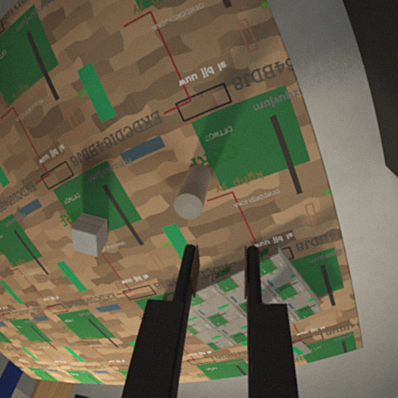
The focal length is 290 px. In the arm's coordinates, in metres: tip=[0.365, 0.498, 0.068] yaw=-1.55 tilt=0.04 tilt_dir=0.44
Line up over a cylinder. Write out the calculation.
Cylinder: at (193, 192)
Spot straight below the gripper: (233, 156)
Error right in the picture ≈ -0.033 m
Error up in the picture ≈ -0.010 m
Picture right, in the arm's axes = (cos(yaw), sin(yaw)) = (cos(-1.55), sin(-1.55)) = (0.021, -1.000)
Picture up, in the arm's axes = (-sin(yaw), cos(yaw)) = (1.000, 0.021)
Move = error right * picture right + error up * picture up = -0.033 * (0.021, -1.000) + (-0.010) * (1.000, 0.021) = (-0.011, 0.033) m
Target = tip + move = (0.365, 0.498) + (-0.011, 0.033) = (0.354, 0.531) m
Distance to move = sqrt((-0.011)^2 + 0.033^2) = 0.035 m
Already lined up (within 0.02 m)? 0.035 >= 0.02, so no
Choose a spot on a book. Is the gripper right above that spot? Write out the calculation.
Book: at (229, 305)
Spot straight below the gripper: (233, 156)
Error right in the picture ≈ -0.005 m
Error up in the picture ≈ -0.221 m
Picture right, in the arm's axes = (cos(yaw), sin(yaw)) = (cos(-1.55), sin(-1.55)) = (0.021, -1.000)
Picture up, in the arm's axes = (-sin(yaw), cos(yaw)) = (1.000, 0.021)
Move = error right * picture right + error up * picture up = -0.005 * (0.021, -1.000) + (-0.221) * (1.000, 0.021) = (-0.221, 0.000) m
Target = tip + move = (0.365, 0.498) + (-0.221, 0.000) = (0.144, 0.498) m
Distance to move = sqrt((-0.221)^2 + 0.000^2) = 0.221 m
Lined up (within 0.02 m)? 0.221 >= 0.02, so no
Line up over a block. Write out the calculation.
Block: at (90, 234)
Spot straight below the gripper: (233, 156)
Error right in the picture ≈ -0.179 m
Error up in the picture ≈ -0.087 m
Picture right, in the arm's axes = (cos(yaw), sin(yaw)) = (cos(-1.55), sin(-1.55)) = (0.021, -1.000)
Picture up, in the arm's axes = (-sin(yaw), cos(yaw)) = (1.000, 0.021)
Move = error right * picture right + error up * picture up = -0.179 * (0.021, -1.000) + (-0.087) * (1.000, 0.021) = (-0.091, 0.177) m
Target = tip + move = (0.365, 0.498) + (-0.091, 0.177) = (0.274, 0.675) m
Distance to move = sqrt((-0.091)^2 + 0.177^2) = 0.199 m
Already lined up (within 0.02 m)? 0.199 >= 0.02, so no
